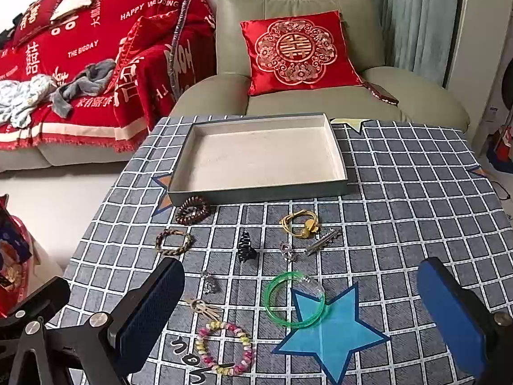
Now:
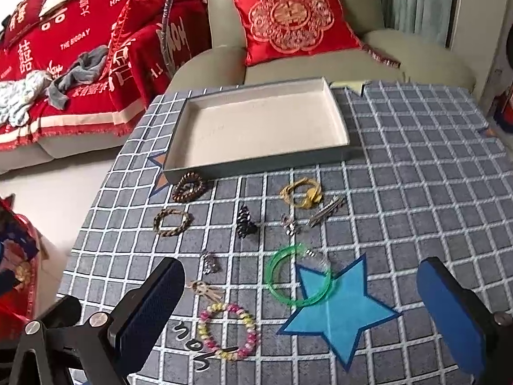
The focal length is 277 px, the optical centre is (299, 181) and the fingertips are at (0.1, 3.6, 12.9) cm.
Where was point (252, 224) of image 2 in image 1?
[252, 249]
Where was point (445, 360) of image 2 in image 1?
[431, 381]
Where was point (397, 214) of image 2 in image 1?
[388, 246]
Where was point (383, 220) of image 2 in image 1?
[375, 252]
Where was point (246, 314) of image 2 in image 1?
[243, 333]
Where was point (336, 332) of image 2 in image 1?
[328, 353]
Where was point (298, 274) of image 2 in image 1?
[294, 298]
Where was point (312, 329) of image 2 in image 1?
[305, 350]
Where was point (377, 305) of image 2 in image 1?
[367, 330]
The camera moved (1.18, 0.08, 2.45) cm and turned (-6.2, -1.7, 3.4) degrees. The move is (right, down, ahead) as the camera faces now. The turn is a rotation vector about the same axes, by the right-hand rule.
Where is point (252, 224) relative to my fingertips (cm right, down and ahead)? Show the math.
In image 1: (252, 249)
Lens distortion: small
Without the rotation = (252, 249) rotated by (6.2, 1.7, -3.4) degrees = (264, 220)
Shift in x = 264 - 252 = 12 px
Pixels from centre = 264 - 299 = -35 px
Depth = (focal length * move right - pixels from centre * move ahead) / shift = (277 * 1.18 - (-35) * 2.45) / 12 = (326.86 - (-85.75)) / 12 = 412.61 / 12 = 34.4 cm
Right of the camera ~ -6.0 cm
Down from the camera ~ 5.4 cm
From the fingertips = (right, down, depth) - fingertips = (-6.0, 5.4, 34.4) - (0.1, 3.6, 12.9) = (-6.1, 1.8, 21.5) cm
Between the fingers? no
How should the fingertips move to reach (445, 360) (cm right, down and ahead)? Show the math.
In image 1: (431, 381)
Lens distortion: too large to triangulate
Estimated depth ~ 22.4 cm
Right of the camera ~ 16.0 cm
Down from the camera ~ 19.5 cm
From the fingertips = (right, down, depth) - fingertips = (16.0, 19.5, 22.4) - (0.1, 3.6, 12.9) = (15.9, 15.9, 9.5) cm
Between the fingers? no
